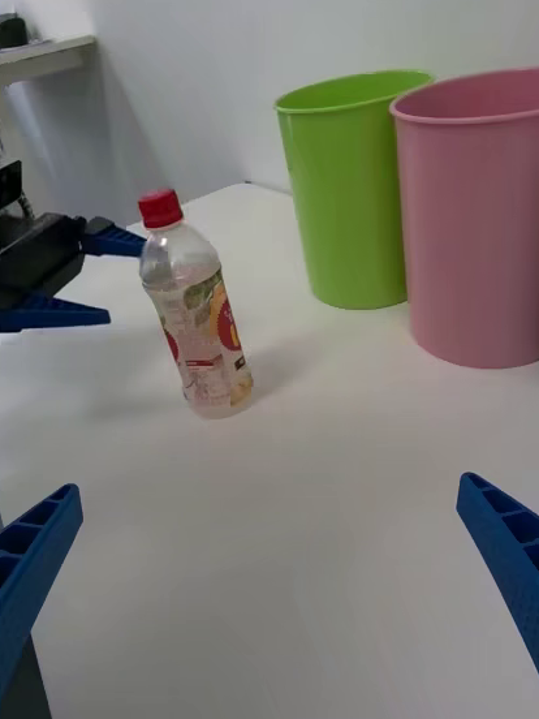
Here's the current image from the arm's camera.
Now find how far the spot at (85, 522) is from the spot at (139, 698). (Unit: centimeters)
about 14.4 centimeters

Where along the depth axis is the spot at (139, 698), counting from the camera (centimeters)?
about 29.1 centimeters

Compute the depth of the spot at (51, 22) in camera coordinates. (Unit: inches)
about 54.5 inches

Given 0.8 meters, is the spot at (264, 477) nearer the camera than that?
yes

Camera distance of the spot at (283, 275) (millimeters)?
about 689 millimeters

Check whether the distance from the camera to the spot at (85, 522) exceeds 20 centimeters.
yes

